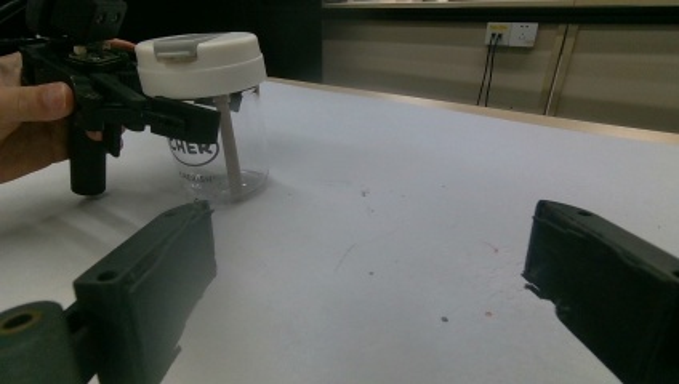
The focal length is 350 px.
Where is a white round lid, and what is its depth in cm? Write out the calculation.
Position in the image: (208, 64)
Edge pixels: (137, 72), (261, 58)
Size in the image = sqrt((261 - 137)**2 + (72 - 58)**2) = 125 px
Physical size ~ 7.8 cm
Depth = focal length * physical size / size in the image = 350 * 7.8 / 125 = 21.8 cm
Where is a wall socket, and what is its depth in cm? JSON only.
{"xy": [518, 34], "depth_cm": 124.8}
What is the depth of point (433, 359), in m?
0.15
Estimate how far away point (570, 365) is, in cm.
14.6
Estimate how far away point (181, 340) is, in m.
0.17
